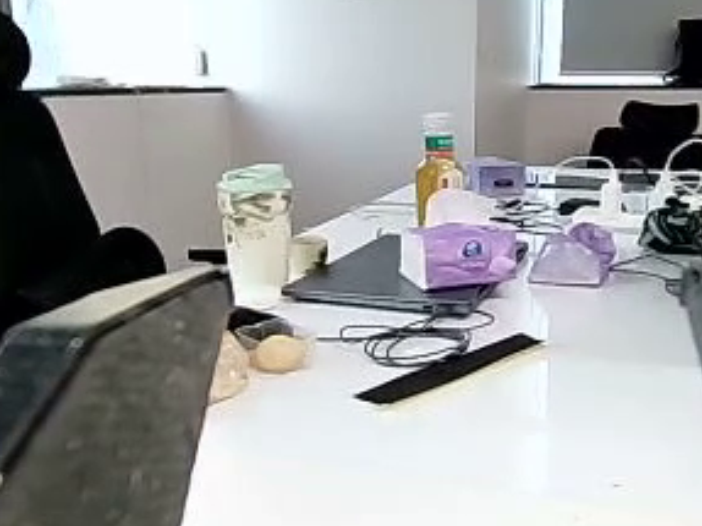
camera to the point at (x=25, y=404) distance pls
Give it in cm. Tell me briefly.

7.1 cm or so.

What's the range from the camera to the point at (x=634, y=400), in cm? Answer in a sentence.

I'd estimate 58.8 cm.

Let me know whether the point at (x=155, y=387) is farther from the camera than 20 cm. True or false?

false

Looking at this photo, is the point at (x=598, y=311) farther from the camera than the point at (x=35, y=353)? True or false?

true

